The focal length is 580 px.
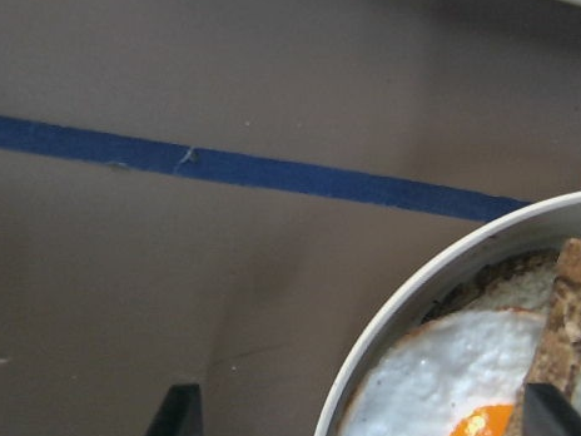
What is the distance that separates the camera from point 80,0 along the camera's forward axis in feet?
0.56

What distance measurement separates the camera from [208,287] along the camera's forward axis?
19.2 cm

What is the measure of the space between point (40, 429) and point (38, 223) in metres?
0.07

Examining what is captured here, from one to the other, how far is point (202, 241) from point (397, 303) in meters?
0.07

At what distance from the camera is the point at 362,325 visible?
201mm

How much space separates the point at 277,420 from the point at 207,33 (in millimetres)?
131

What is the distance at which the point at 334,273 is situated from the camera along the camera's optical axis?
0.642 ft

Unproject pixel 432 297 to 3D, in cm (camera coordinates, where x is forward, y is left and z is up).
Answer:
(18.7, -4.6, -2.6)

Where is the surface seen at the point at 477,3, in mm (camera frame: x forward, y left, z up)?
(181, -60, 69)

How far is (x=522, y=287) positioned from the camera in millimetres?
187

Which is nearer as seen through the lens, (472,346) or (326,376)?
(472,346)

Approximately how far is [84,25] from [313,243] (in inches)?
3.81

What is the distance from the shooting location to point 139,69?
0.18 metres

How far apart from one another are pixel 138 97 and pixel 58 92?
2.3cm

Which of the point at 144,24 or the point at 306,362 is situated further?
the point at 306,362

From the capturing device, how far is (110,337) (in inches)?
7.60

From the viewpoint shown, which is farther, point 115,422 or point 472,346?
point 115,422

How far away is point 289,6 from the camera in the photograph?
17.6 cm

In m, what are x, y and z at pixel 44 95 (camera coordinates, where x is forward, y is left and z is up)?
(0.175, 0.073, 0.037)

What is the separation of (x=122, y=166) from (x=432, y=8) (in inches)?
4.30

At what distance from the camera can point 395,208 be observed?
0.632 feet
